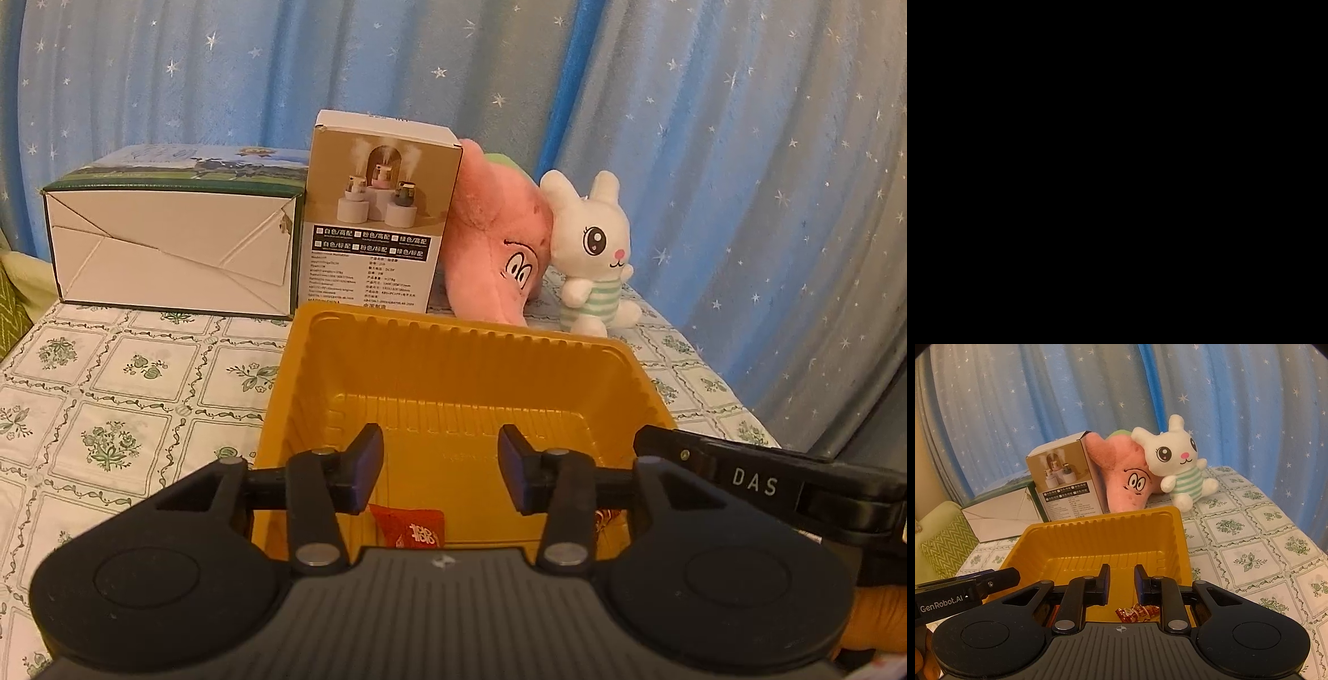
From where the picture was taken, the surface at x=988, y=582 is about 13 cm away.
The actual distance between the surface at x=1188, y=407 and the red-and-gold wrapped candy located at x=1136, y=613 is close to 52 cm.
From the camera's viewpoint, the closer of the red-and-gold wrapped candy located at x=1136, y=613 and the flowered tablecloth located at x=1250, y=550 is the red-and-gold wrapped candy.
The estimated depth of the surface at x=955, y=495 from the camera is 102 cm.
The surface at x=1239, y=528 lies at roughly 30 cm from the camera.
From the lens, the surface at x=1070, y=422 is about 61 cm away.
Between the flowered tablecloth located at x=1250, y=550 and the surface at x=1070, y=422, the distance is 67 cm.
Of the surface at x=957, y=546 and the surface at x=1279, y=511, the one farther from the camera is the surface at x=957, y=546.
